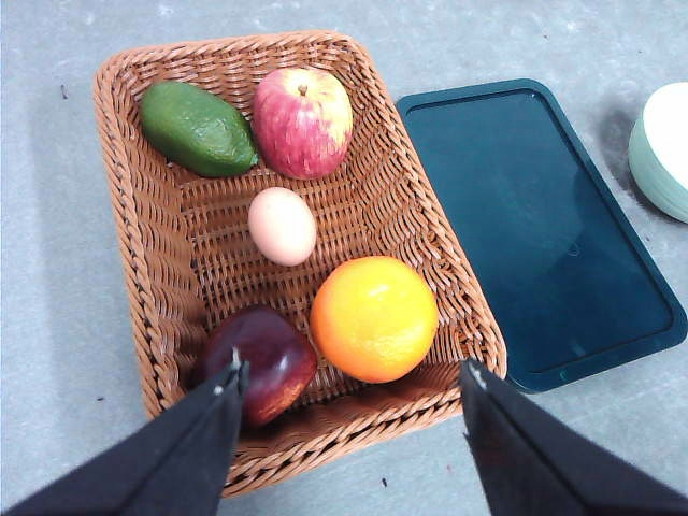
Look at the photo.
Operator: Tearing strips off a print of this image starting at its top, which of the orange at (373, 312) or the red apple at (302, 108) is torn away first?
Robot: the red apple
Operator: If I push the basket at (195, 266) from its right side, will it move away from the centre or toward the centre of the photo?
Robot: away from the centre
